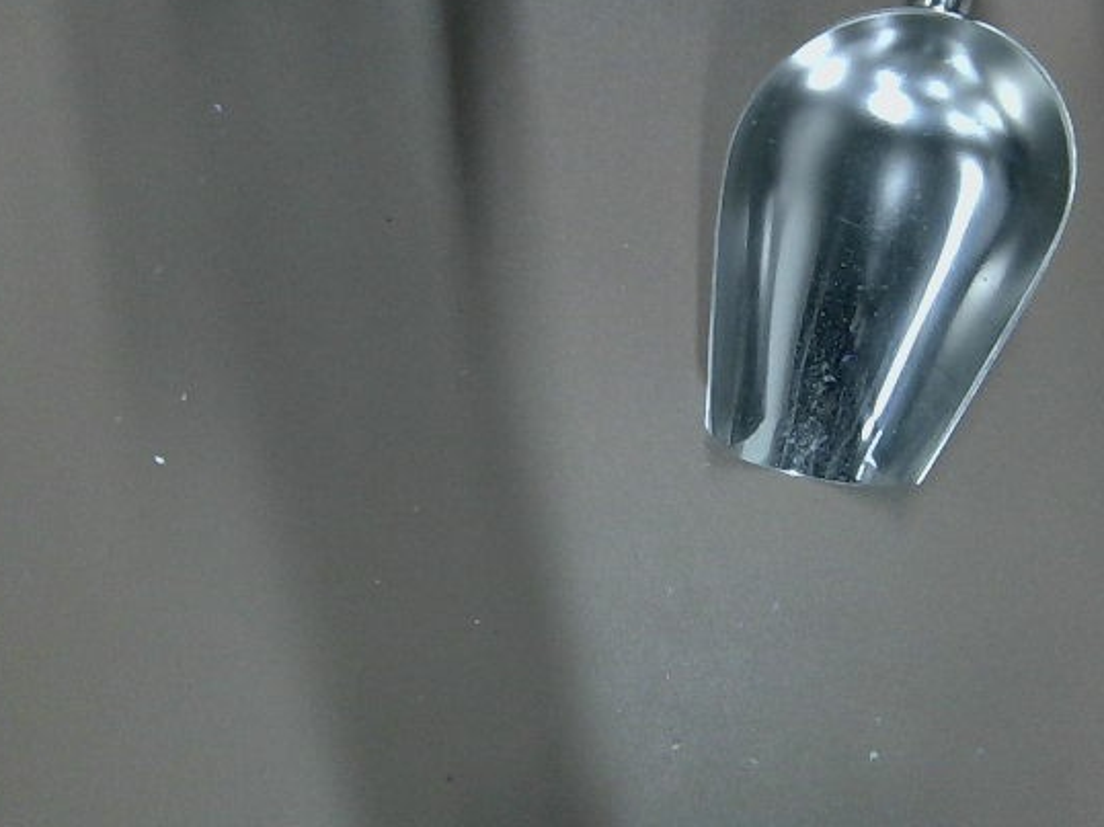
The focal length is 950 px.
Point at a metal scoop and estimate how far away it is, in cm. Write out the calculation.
Position in the image: (883, 251)
Edges: (759, 89), (1060, 239)
Span in pixels = √((1060 - 759)² + (239 - 89)²) = 336 px
Actual span ≈ 9.7 cm
Depth = focal length × actual span / span in pixels = 950 × 9.7 / 336 = 27.4 cm
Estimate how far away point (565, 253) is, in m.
0.310
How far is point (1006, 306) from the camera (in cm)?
28.2
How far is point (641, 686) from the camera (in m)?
0.326
